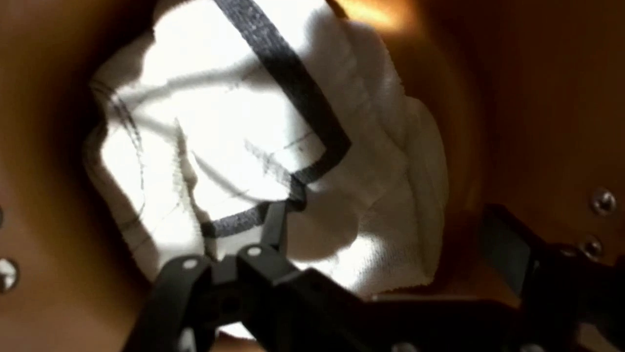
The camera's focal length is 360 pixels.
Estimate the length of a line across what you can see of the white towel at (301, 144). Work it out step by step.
Real span ≈ 17.4 cm
Endpoints: (96, 129), (444, 155)
Span in pixels = √((444 − 96)² + (155 − 129)²) = 349 px
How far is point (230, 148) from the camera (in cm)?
15.4
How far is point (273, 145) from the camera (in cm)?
15.5
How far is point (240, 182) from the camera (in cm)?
16.0
